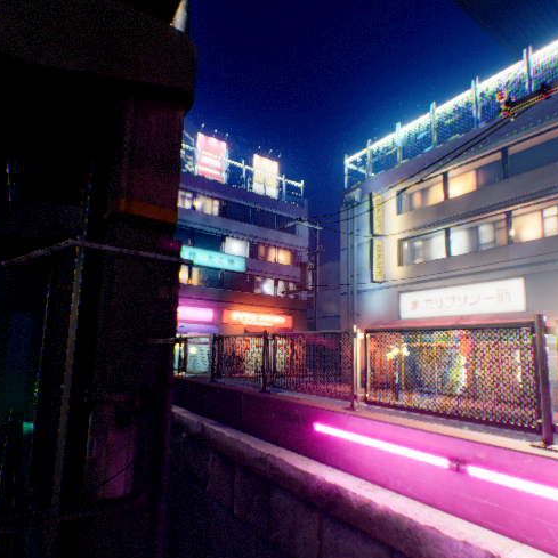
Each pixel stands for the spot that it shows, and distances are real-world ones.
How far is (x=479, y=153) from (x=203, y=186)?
19659 millimetres

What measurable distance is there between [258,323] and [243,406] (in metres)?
23.7

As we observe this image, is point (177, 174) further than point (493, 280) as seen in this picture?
No

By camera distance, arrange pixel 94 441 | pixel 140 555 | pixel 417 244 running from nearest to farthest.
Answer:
pixel 94 441 → pixel 140 555 → pixel 417 244

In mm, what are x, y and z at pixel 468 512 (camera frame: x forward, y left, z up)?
(3728, -1947, -2418)

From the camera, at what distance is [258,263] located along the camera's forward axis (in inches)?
1260

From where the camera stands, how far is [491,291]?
1698cm

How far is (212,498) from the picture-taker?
7.41 m

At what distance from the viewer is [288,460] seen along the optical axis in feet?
17.6

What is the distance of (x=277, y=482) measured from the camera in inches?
214

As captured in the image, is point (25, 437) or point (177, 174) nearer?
point (177, 174)

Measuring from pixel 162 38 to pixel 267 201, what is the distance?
82.5 ft

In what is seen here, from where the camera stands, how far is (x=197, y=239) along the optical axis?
97.3 ft

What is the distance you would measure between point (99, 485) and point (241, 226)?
27439 millimetres

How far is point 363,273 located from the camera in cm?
2298

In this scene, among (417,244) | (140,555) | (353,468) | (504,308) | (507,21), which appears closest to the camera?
(353,468)

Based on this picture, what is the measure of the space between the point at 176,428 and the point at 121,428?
410 cm

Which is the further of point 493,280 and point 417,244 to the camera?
point 417,244

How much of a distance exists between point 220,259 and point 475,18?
2524 cm

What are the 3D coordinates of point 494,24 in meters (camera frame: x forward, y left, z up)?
(28.88, -15.73, 18.59)

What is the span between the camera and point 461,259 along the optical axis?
59.3ft

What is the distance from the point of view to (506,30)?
29.3 m

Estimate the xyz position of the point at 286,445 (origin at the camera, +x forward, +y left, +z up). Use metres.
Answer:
(6.19, -0.13, -2.90)
